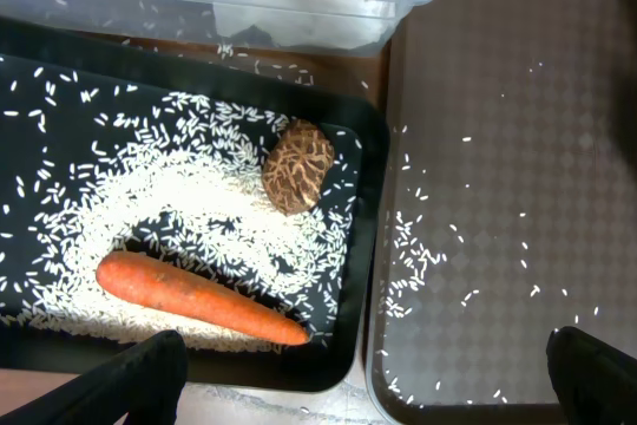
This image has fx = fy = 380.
the orange carrot est. width:
2.4 cm
the black tray near column 41, row 350 distance to camera:
22.9 cm
the orange carrot len:
13.6 cm
